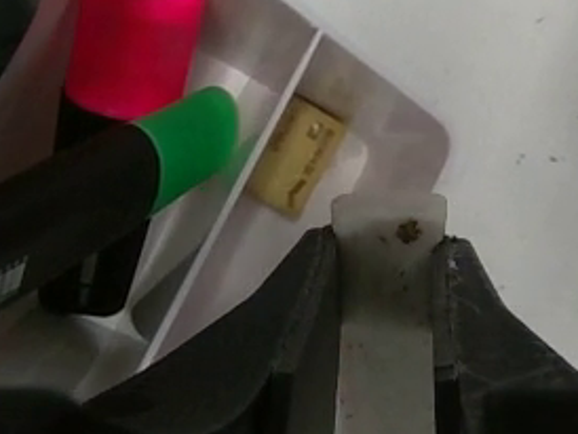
(1) How long would a straight line from the surface at [214, 274] to the surface at [114, 89] be, in millimeters?
Solution: 85
(2) What's the camera's distance to the surface at [114, 89], in millimeters?
Solution: 195
(3) Need the farther of the surface at [62, 72] and the surface at [214, 274] from the camera.
Solution: surface at [214, 274]
(4) Camera distance of the surface at [505, 47], in millimeters?
Solution: 283
(5) In this picture, how far from the camera is the surface at [359, 127], in millimeters?
Solution: 255
(6) I want to know how far the surface at [195, 68] is from the camera. Give it in millimeters.
Solution: 248
